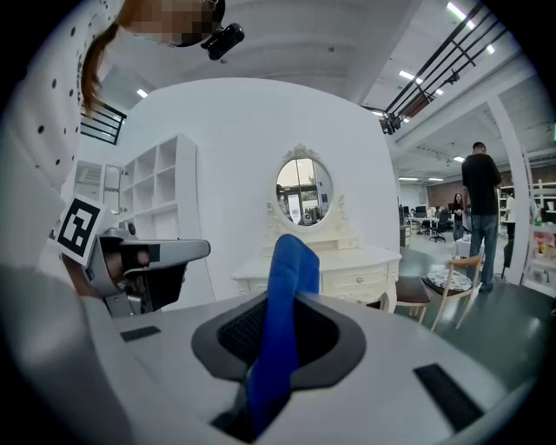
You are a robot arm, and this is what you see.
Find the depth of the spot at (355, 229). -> roughly 100.8 cm
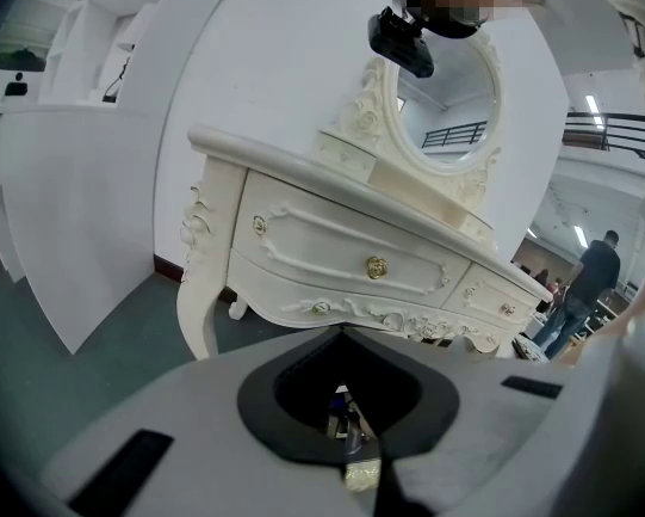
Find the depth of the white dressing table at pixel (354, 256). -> roughly 23.8 cm
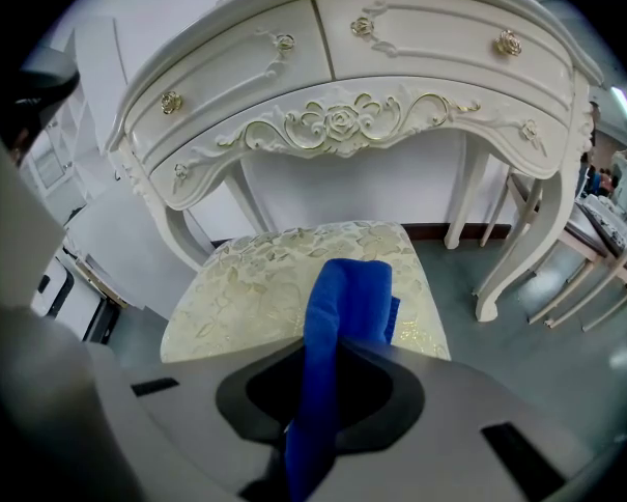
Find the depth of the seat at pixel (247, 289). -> roughly 17.2 cm
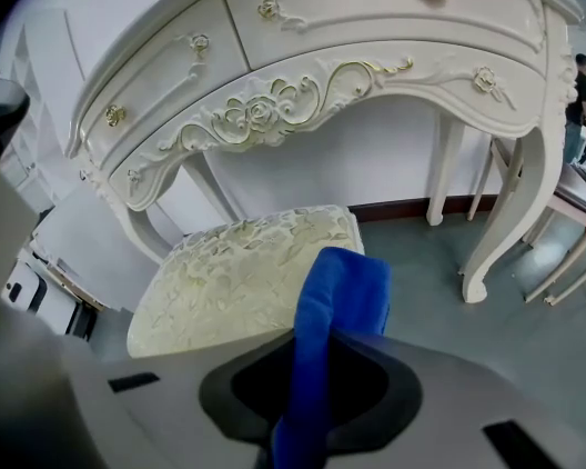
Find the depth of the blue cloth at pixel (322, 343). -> roughly 8.6 cm
